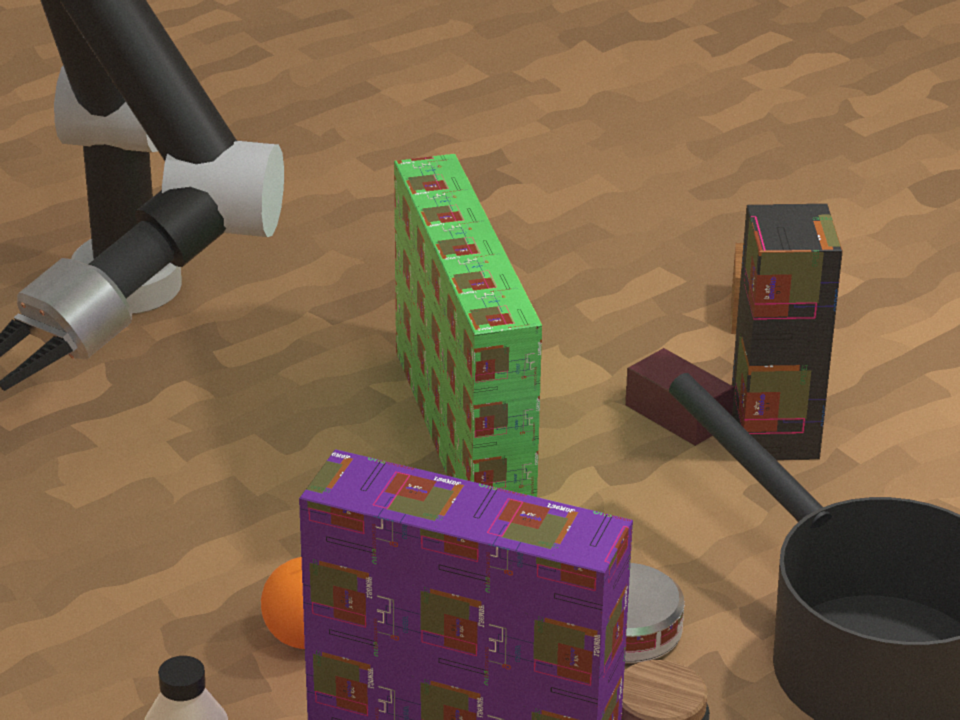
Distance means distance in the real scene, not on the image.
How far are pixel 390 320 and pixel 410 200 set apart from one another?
22.1 centimetres

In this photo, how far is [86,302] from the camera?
188.2 centimetres

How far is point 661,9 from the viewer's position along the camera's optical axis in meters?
2.748

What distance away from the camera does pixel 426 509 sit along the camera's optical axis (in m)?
1.540

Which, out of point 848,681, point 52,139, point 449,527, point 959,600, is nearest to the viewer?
point 449,527

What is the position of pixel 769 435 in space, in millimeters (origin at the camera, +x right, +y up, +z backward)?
(239, -62, -2026)

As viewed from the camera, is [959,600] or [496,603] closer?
[496,603]

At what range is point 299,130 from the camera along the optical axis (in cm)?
250.6

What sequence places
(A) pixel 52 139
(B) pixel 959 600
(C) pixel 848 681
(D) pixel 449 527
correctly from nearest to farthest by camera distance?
(D) pixel 449 527, (C) pixel 848 681, (B) pixel 959 600, (A) pixel 52 139

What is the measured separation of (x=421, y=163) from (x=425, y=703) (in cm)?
59.6

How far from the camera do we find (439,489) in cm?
155.8

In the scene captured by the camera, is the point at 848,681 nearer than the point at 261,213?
Yes

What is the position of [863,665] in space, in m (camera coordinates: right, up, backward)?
(0.270, -0.215, -1.723)

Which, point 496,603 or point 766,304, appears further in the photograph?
point 766,304

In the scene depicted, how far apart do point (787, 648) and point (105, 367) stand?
69.2 cm

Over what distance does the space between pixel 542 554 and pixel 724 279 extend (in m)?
0.818

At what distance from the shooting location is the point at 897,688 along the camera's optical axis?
5.668 feet

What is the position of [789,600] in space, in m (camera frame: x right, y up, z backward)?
(0.222, -0.172, -1.756)

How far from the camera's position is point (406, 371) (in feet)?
6.995

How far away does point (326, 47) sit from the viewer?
266.1 cm

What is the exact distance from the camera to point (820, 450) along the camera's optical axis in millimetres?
2037

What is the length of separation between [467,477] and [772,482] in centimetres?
24.6

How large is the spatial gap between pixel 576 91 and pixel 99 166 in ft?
2.046
